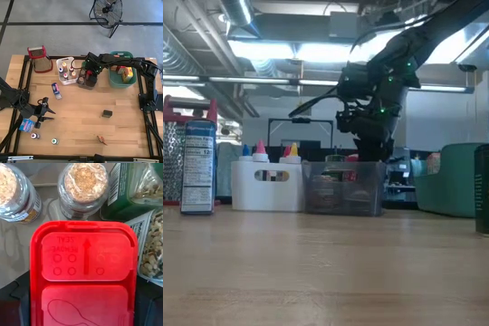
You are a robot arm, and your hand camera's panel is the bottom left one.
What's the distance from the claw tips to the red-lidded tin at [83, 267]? 4.5 cm.
